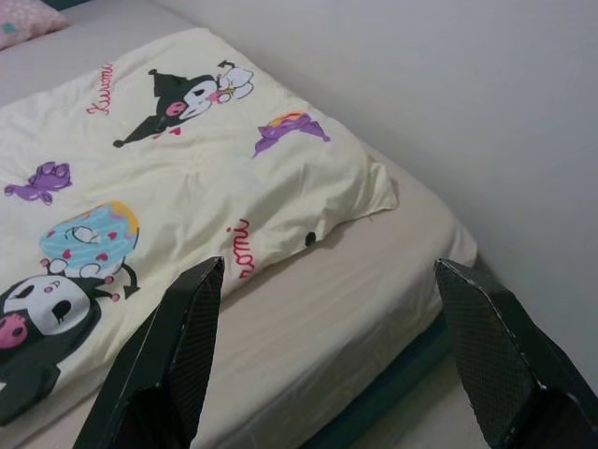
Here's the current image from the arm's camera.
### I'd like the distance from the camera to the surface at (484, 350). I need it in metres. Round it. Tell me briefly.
The depth of the surface at (484, 350) is 0.09 metres.

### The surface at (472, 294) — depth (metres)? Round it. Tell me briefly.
The z-distance from the camera to the surface at (472, 294) is 0.09 metres.

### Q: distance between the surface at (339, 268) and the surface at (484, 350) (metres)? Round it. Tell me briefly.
Measured in 3D, the distance from the surface at (339, 268) to the surface at (484, 350) is 0.43 metres.

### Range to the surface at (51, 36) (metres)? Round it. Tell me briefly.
From where the picture was taken, the surface at (51, 36) is about 1.17 metres away.

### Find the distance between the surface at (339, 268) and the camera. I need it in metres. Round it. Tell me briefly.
Along the camera's viewing axis, the surface at (339, 268) is 0.51 metres out.

